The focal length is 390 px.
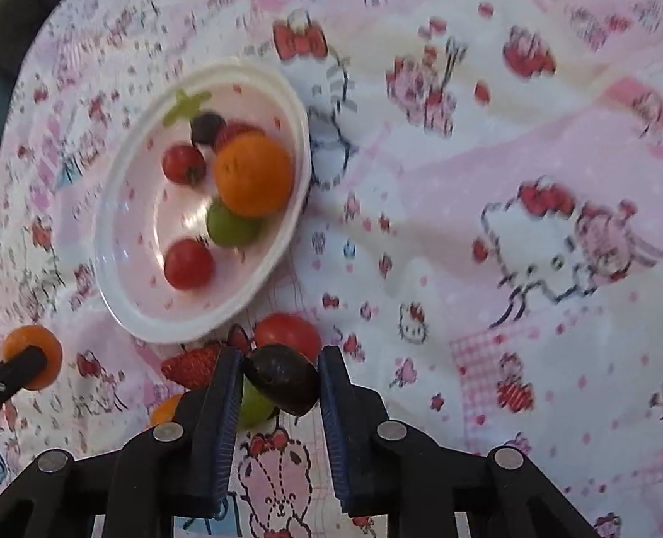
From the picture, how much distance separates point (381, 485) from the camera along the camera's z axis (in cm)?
6.6

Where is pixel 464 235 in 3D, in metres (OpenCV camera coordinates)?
(0.056, -0.014, 0.155)

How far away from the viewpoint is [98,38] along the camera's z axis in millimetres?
387

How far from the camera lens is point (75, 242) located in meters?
0.317

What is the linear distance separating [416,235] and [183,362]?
140 mm

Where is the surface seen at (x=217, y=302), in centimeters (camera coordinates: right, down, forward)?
(-6.7, 2.0, 22.3)

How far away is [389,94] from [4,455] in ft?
1.645

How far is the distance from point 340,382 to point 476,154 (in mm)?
123

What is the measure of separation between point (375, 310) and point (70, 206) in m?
0.321

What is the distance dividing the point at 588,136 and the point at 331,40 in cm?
15.6

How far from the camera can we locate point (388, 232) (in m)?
0.175

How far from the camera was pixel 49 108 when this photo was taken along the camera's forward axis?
382 mm

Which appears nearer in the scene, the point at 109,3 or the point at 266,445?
the point at 266,445

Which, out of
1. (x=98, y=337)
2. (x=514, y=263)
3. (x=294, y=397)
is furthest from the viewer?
(x=98, y=337)

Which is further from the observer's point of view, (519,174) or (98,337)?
(98,337)

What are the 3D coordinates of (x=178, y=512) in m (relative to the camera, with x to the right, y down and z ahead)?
(-0.027, 0.047, 0.059)

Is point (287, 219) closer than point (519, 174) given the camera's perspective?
No

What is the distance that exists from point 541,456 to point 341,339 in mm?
109

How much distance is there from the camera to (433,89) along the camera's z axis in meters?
0.180

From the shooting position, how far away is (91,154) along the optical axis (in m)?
0.308

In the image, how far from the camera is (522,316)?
5.38 inches

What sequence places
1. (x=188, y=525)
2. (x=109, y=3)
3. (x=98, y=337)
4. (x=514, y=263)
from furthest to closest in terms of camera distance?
(x=109, y=3) → (x=98, y=337) → (x=188, y=525) → (x=514, y=263)

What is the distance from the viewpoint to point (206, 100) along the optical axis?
26.3 cm
